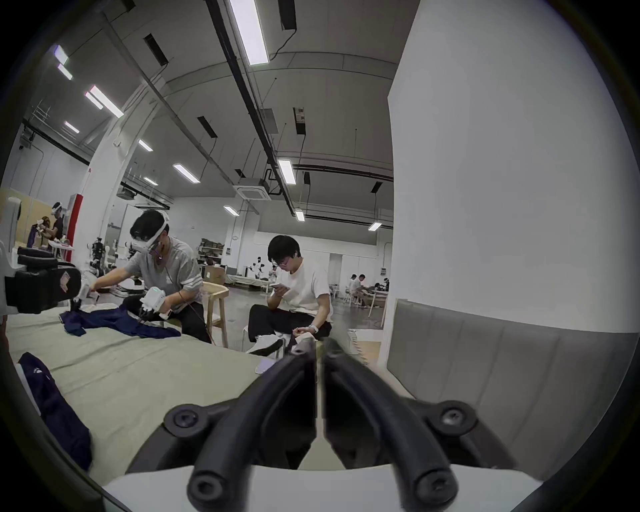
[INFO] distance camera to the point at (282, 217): 9.15 m
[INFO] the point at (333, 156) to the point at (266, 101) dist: 3.14 m
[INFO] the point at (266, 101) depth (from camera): 3.97 m
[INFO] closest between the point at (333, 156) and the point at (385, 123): the point at (385, 123)
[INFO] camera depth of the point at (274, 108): 4.25 m
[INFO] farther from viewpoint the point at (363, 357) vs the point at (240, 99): the point at (240, 99)
